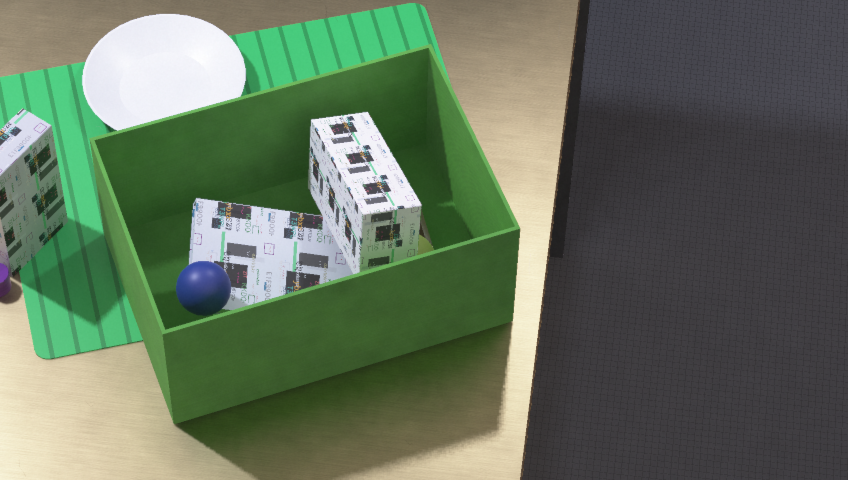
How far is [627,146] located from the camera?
3.79 m

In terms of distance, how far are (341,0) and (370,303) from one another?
52.5 centimetres

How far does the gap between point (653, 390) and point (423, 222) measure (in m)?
0.91

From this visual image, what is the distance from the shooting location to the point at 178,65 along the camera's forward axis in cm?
287.0

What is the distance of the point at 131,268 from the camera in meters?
2.56

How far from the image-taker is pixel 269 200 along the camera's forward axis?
276.1 cm

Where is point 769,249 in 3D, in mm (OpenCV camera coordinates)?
(510, 14, 3679)

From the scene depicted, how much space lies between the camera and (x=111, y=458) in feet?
8.44

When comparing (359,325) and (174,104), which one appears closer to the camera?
(359,325)

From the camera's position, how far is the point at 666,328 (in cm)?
359.5

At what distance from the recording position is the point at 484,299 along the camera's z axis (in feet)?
8.60

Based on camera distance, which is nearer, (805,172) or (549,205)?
(549,205)

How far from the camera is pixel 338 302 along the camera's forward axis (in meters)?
2.52

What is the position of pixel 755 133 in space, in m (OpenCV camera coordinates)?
(0.506, -0.163, 3.806)

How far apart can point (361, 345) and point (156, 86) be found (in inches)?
17.63

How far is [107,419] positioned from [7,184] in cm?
26.5

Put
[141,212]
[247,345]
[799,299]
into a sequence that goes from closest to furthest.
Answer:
[247,345]
[141,212]
[799,299]
